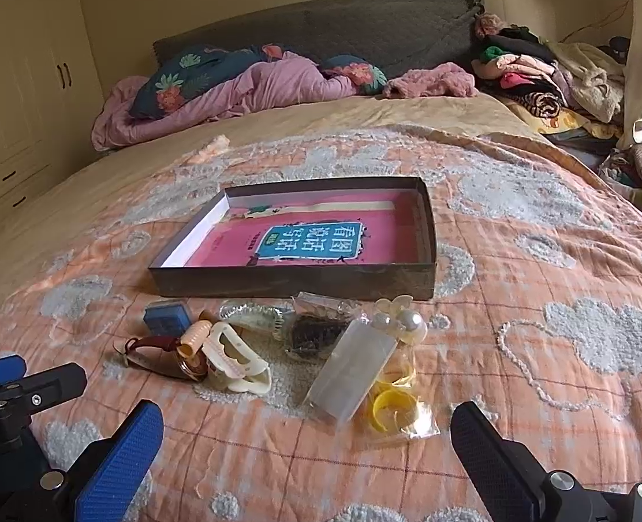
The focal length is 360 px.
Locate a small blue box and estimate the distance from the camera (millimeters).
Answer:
(165, 319), 312 millimeters

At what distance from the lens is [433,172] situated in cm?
60.0

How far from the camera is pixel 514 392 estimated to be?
223mm

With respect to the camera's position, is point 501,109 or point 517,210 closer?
point 517,210

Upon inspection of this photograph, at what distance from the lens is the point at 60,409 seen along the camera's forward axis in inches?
10.32

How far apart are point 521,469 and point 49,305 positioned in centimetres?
56.7

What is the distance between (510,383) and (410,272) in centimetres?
12.9

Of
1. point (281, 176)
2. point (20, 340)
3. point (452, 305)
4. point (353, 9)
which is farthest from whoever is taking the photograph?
point (353, 9)

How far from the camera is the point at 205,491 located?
0.202 m

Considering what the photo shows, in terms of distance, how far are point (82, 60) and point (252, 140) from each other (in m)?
2.426

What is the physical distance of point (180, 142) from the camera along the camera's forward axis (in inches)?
49.61

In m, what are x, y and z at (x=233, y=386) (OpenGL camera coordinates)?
(-0.070, -0.099, -0.264)

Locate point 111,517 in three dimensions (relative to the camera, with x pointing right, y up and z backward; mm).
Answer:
(-54, -63, -60)

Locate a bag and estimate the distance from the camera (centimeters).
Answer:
[392,407], 22.9 centimeters

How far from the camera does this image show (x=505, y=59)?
133.1 cm

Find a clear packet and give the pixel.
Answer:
(351,372)

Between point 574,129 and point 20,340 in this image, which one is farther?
point 574,129

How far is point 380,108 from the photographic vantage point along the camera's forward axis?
4.077ft

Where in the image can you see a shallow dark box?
(288, 280)

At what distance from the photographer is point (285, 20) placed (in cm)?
185.1

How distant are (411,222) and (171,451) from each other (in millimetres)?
376
